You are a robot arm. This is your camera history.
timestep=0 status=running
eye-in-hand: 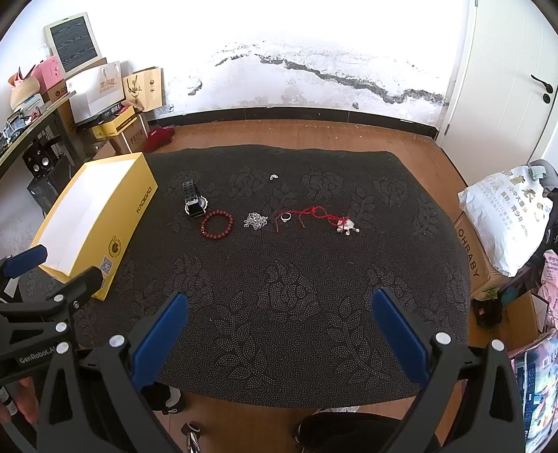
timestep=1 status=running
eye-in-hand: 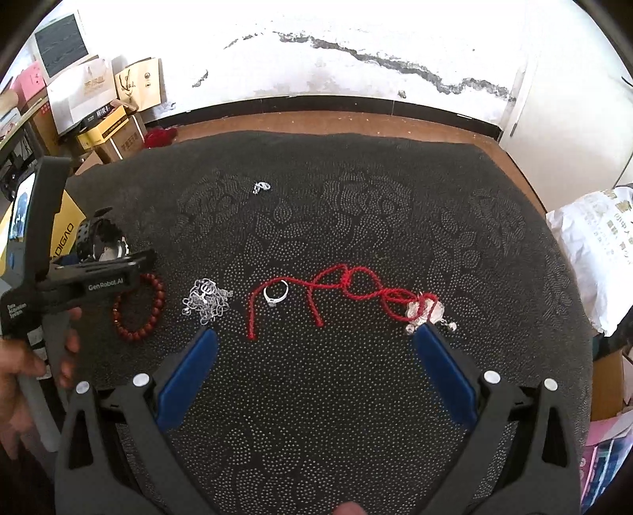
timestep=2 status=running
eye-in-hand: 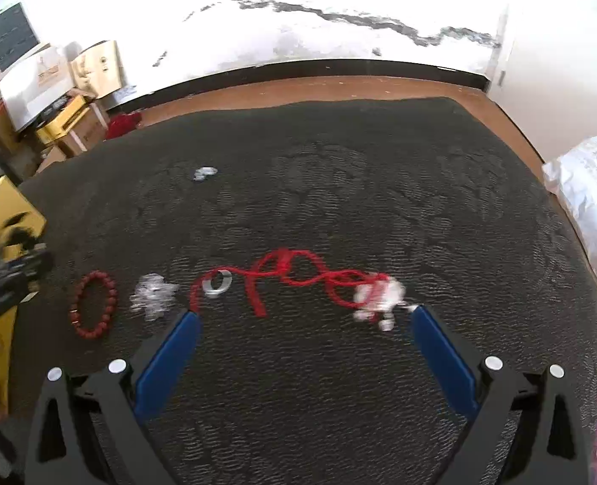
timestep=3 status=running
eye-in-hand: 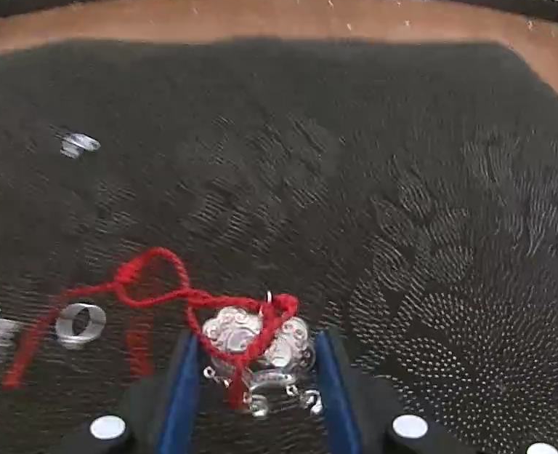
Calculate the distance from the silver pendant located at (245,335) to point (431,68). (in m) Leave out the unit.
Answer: 0.263
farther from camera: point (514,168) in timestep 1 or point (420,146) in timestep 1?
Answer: point (514,168) in timestep 1
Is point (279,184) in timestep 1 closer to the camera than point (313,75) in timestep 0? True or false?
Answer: True.
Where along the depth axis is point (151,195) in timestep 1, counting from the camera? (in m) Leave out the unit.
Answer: 0.246
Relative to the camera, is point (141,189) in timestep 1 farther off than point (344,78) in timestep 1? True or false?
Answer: False.
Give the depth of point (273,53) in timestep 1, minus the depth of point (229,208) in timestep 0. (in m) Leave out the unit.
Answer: 0.512
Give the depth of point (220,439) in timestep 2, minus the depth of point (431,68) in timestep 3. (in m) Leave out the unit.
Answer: -0.180
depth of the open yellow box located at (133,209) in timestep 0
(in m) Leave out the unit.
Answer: 0.403
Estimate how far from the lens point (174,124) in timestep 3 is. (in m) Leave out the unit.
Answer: 0.256
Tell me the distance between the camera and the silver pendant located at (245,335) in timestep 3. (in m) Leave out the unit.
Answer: 0.124
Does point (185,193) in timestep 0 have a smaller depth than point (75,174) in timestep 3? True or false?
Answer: False.
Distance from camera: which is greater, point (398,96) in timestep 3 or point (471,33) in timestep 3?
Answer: point (471,33) in timestep 3
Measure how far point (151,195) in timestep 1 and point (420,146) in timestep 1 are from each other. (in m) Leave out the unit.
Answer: 0.362
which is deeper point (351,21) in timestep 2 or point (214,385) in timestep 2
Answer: point (351,21) in timestep 2
